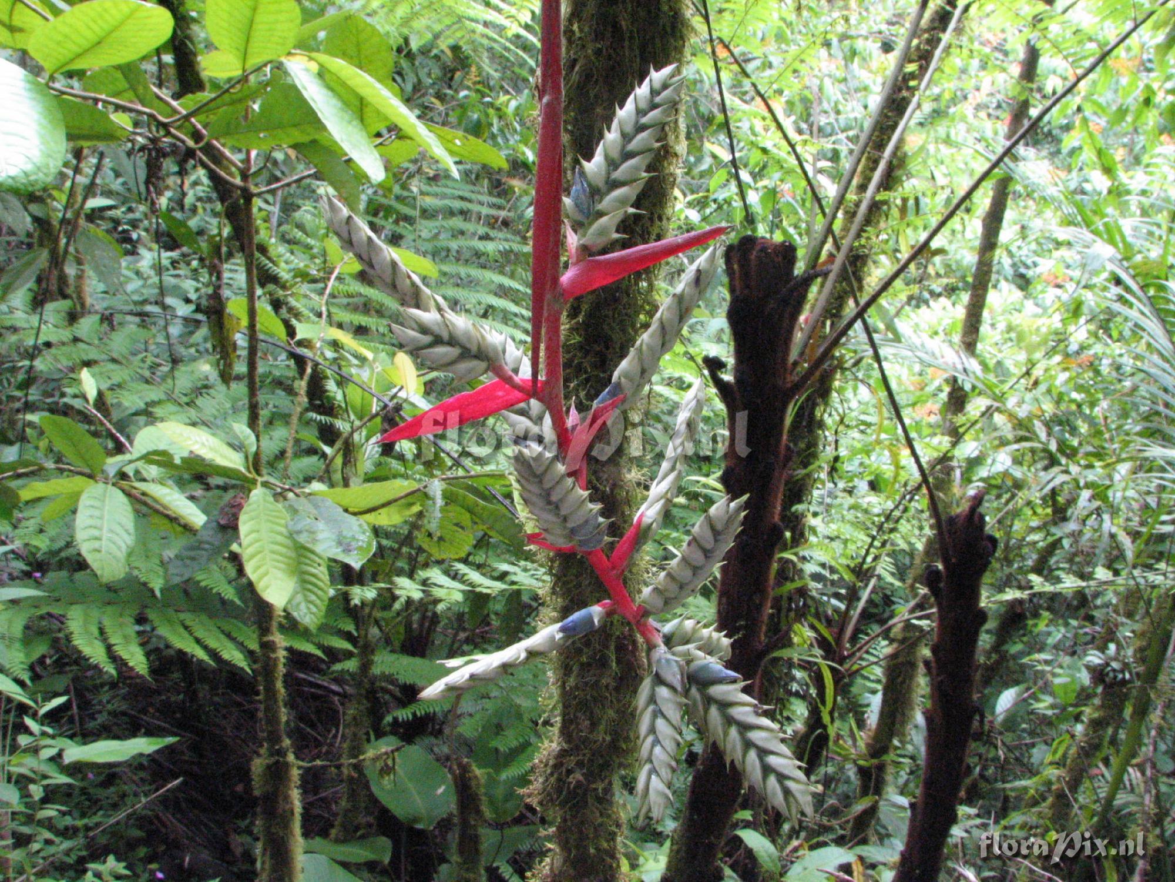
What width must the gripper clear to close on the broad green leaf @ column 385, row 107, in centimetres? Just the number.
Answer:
4.5
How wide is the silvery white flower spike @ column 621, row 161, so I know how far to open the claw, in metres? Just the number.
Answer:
0.027
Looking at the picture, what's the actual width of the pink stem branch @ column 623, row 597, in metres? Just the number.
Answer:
0.009
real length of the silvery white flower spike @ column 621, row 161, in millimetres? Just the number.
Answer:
96
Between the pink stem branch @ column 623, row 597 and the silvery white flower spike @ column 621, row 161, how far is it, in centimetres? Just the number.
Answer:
22.6
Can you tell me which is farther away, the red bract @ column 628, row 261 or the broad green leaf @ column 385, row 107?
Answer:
broad green leaf
